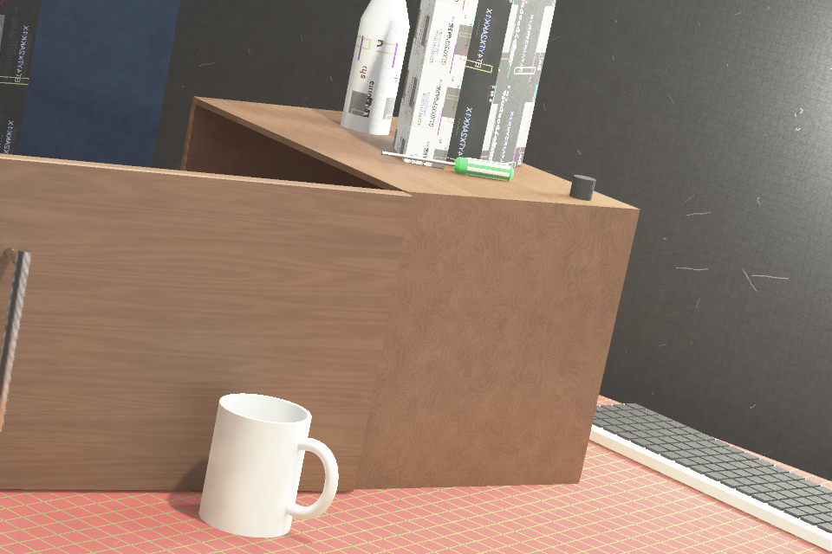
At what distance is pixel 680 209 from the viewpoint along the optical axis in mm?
2289

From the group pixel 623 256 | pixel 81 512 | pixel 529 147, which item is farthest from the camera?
pixel 529 147

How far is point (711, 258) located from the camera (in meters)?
2.269

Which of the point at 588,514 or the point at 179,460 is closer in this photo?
the point at 179,460

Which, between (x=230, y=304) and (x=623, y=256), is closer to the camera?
(x=230, y=304)

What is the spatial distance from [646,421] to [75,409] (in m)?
0.710

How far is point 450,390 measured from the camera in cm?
180.8

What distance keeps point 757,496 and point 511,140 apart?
0.399m

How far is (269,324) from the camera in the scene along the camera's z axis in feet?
5.508

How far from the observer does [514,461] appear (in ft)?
6.144

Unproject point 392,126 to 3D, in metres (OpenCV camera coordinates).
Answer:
(-0.024, -0.149, 2.080)

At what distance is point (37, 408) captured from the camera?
5.242ft

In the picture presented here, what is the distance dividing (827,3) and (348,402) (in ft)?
2.474

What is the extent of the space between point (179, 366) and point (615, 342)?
80.8 cm

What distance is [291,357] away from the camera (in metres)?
1.698

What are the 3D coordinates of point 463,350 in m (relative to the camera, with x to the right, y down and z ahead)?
(0.040, 0.063, 1.803)

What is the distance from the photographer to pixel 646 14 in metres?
2.303
